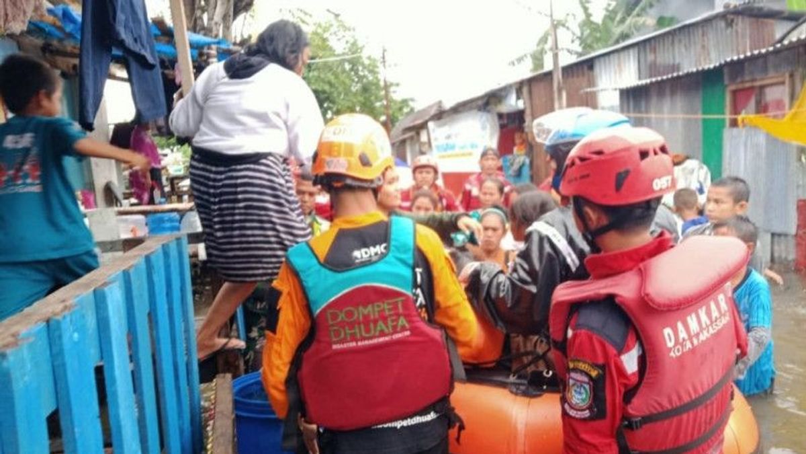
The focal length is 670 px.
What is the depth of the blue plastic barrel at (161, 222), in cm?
644.1
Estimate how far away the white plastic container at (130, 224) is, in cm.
606.2
